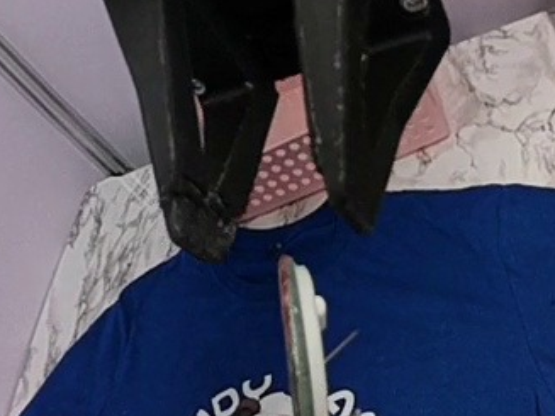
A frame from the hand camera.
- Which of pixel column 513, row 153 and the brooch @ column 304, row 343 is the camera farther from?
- Pixel column 513, row 153.
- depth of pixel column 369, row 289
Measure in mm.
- Roughly 474 millimetres.
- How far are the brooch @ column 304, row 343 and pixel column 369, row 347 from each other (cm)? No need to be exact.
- Roughly 38 centimetres.
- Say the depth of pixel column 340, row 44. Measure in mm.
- Roughly 96 millimetres.
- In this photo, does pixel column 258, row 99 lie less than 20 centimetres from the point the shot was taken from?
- Yes.
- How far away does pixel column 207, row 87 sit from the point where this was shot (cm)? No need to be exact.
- Roughly 15 centimetres.
